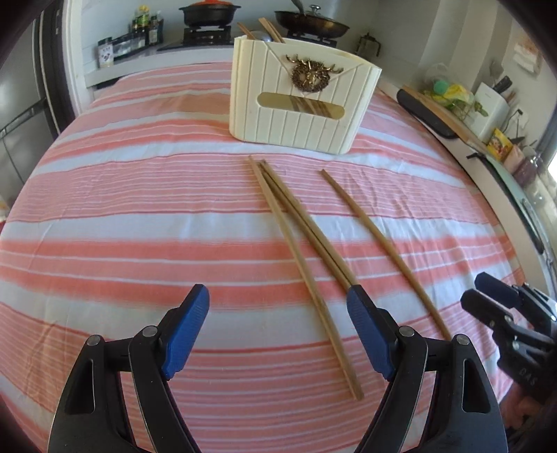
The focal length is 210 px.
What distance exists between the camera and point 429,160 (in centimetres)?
32.1

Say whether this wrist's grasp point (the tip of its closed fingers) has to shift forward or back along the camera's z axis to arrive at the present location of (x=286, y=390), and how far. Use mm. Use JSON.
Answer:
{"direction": "back", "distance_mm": 25}

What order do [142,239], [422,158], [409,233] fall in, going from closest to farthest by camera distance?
[142,239] → [409,233] → [422,158]

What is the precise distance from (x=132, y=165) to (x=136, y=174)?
0.77 inches

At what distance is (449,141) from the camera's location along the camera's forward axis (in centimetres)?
36.8

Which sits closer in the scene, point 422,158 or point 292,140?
point 292,140

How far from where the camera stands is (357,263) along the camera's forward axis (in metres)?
0.169

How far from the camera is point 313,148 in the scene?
9.76 inches

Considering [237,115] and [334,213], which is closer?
[334,213]

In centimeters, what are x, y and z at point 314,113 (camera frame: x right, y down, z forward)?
(4.1, -13.0, 21.0)

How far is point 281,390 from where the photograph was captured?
106 millimetres

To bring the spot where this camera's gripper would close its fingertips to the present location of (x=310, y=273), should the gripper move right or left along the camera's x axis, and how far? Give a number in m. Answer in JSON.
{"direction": "right", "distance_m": 0.025}

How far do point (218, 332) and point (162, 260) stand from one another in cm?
6.7

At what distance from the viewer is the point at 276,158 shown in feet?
0.739

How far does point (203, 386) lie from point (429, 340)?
0.124 meters

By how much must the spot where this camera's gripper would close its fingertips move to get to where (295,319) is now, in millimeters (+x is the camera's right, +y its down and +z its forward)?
(13, 24, 4)

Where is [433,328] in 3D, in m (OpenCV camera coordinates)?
(0.141, 0.088, 0.140)

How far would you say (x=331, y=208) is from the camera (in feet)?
0.654

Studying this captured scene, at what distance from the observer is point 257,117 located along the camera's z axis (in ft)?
0.706

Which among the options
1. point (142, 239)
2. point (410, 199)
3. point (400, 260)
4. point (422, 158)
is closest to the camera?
point (142, 239)

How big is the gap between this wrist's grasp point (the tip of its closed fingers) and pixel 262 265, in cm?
2.8

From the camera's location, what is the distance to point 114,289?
0.121 meters

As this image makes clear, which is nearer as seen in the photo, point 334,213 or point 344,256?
point 344,256

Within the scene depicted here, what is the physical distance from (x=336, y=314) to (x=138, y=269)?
14.8 cm

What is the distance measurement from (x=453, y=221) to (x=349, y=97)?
0.221 metres

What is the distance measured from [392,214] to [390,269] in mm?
72

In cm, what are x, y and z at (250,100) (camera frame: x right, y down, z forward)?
(-2.7, -13.9, 19.9)
